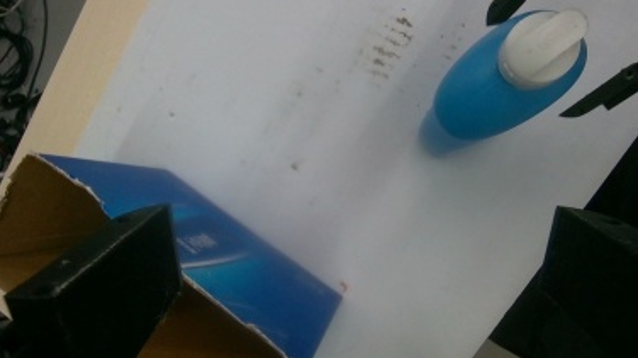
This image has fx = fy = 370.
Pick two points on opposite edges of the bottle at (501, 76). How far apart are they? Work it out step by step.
Actual size ~ 5.2 cm
Edges: (479, 43), (529, 118)
Apparent size = sqrt((529 - 479)**2 + (118 - 43)**2) = 90 px
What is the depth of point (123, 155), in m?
0.43
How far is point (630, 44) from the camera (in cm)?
32.8
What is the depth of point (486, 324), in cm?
36.5
